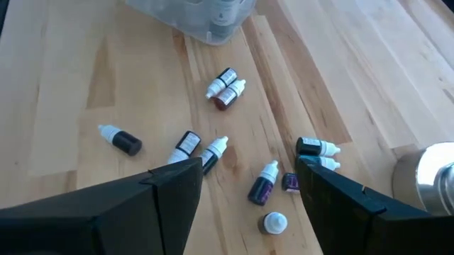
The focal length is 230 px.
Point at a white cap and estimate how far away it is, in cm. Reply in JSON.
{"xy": [274, 220], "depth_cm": 19.5}
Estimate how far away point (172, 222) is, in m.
0.069
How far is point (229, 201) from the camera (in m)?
0.235
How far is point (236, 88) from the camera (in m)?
0.277
